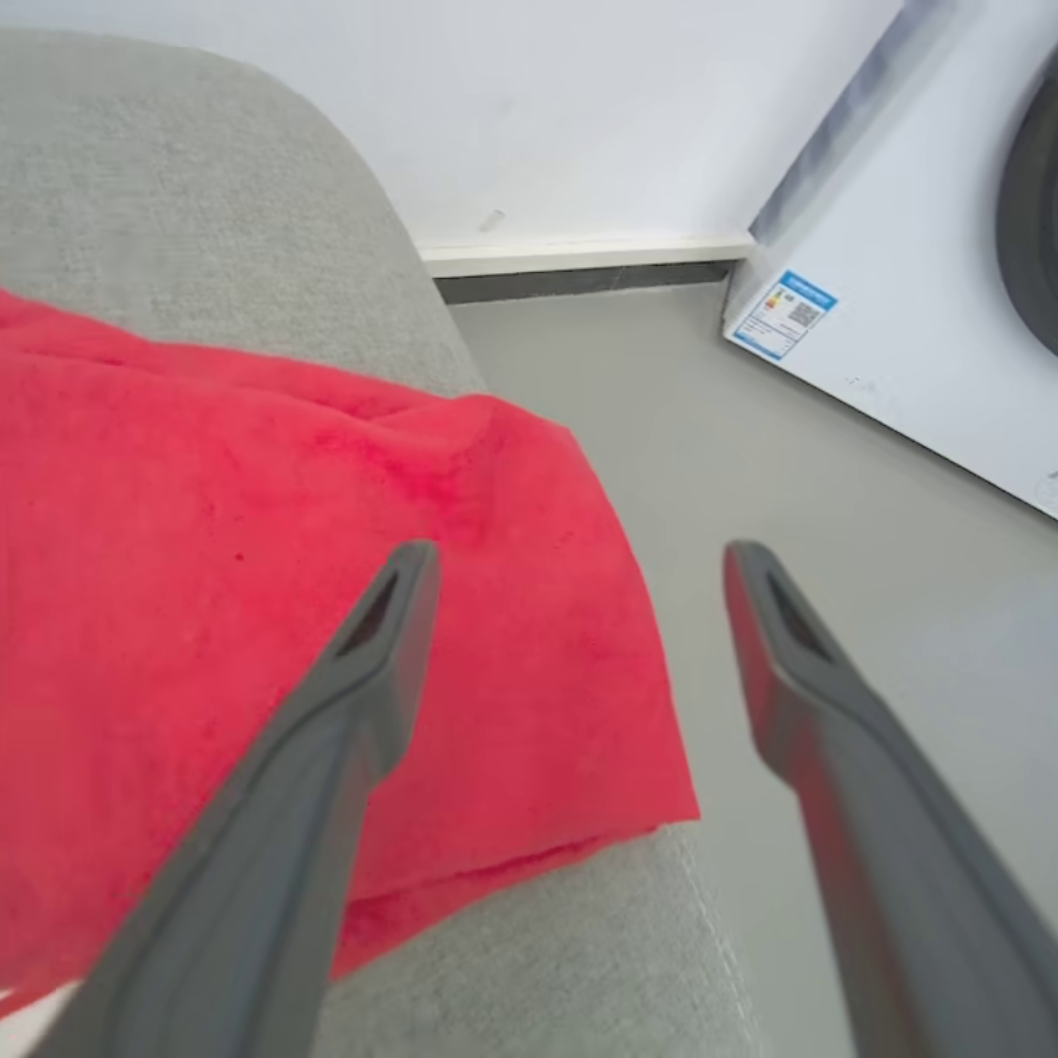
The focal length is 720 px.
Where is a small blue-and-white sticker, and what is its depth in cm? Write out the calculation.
Pixel: (783, 315)
Edges: (751, 350), (813, 285)
Size in the image = sqrt((813 - 751)^2 + (350 - 285)^2) = 90 px
Physical size ≈ 10.6 cm
Depth = focal length * physical size / size in the image = 720 * 10.6 / 90 = 84.8 cm
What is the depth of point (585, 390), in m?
0.776
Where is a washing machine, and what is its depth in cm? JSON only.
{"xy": [955, 384], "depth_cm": 82.8}
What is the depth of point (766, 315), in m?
0.866
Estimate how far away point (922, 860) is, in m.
0.062
